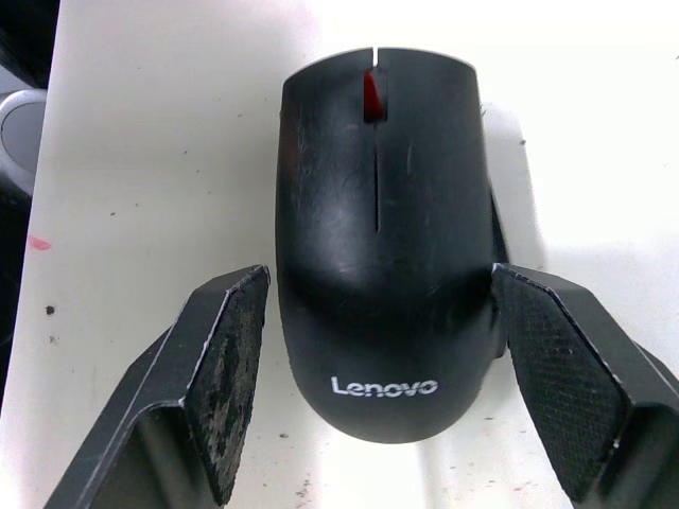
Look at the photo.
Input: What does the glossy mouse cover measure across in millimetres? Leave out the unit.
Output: 58
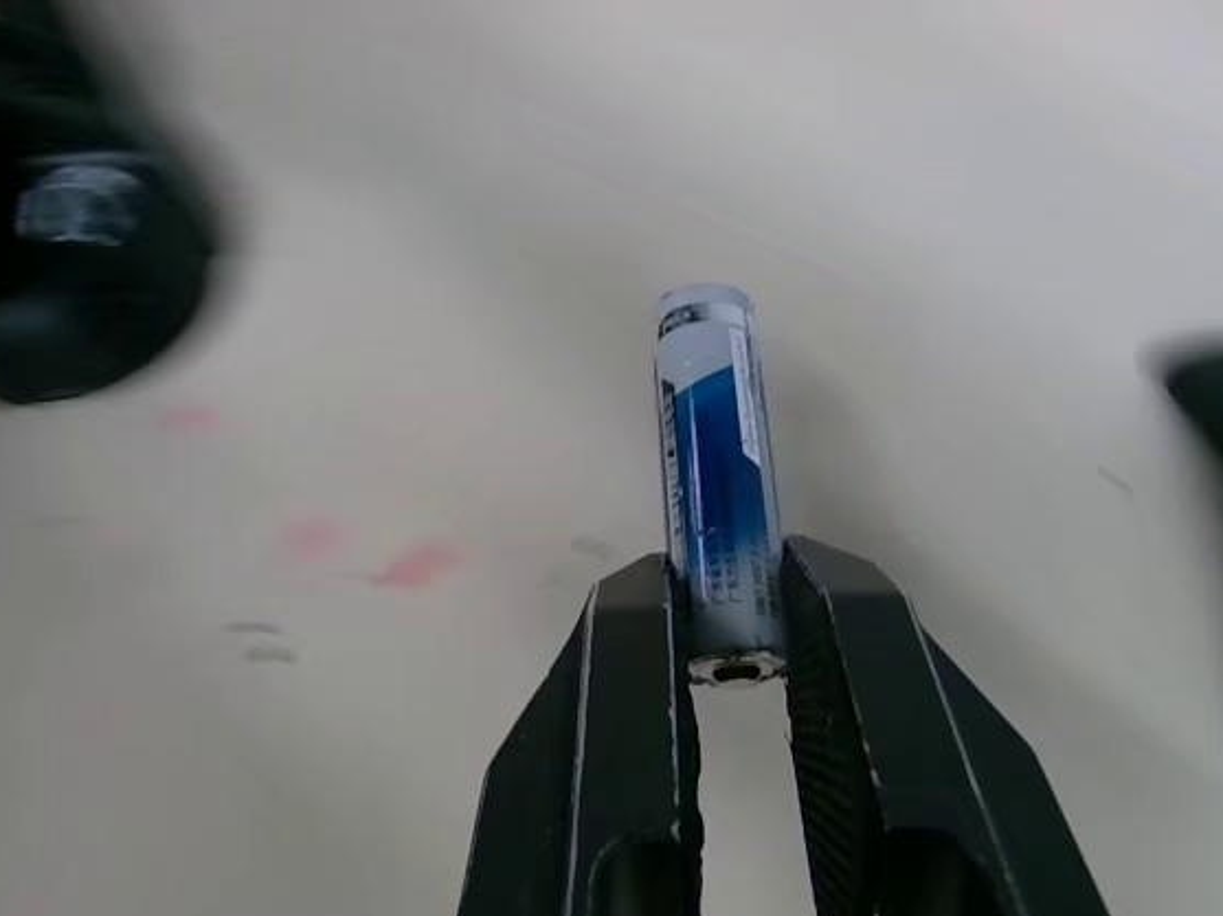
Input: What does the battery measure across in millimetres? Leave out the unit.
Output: 12
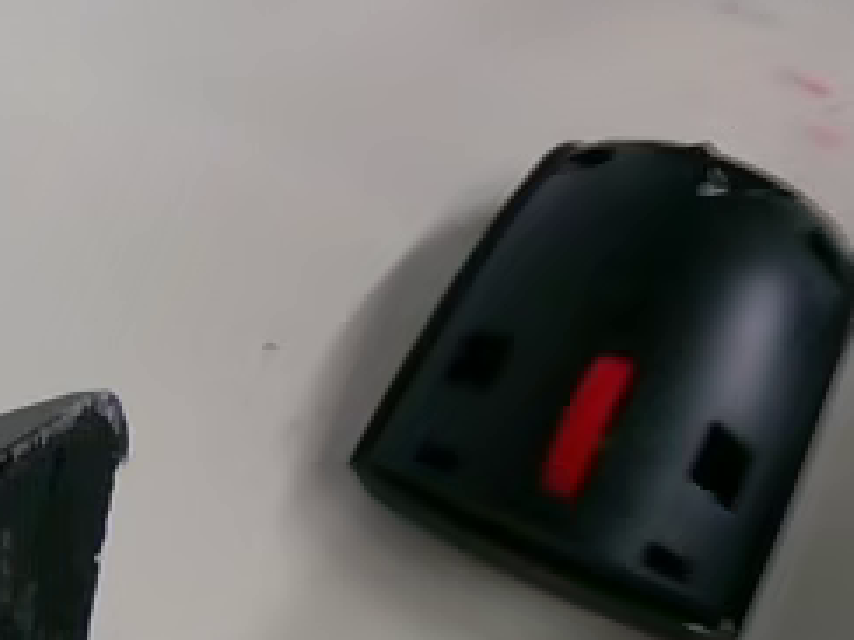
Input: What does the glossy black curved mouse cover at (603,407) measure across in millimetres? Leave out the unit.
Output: 56
